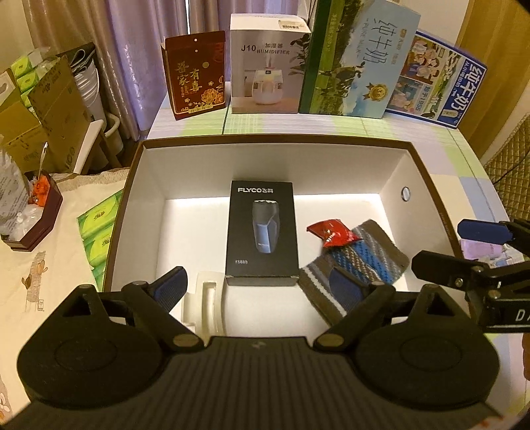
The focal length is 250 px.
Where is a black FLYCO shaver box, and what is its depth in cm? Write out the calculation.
Pixel: (262, 251)
Edges: (228, 232), (296, 235)
Size in the image = √((296 − 228)² + (235 − 232)²) = 68 px
Real size ≈ 7.7 cm
Depth = focal length × real size ÷ size in the image = 250 × 7.7 ÷ 68 = 28.3 cm
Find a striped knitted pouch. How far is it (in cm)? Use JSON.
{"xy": [370, 259], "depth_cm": 28.3}
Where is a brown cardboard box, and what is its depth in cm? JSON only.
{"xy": [63, 121], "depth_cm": 71.6}
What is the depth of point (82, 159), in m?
0.84
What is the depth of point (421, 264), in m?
0.13
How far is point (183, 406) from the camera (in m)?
0.04
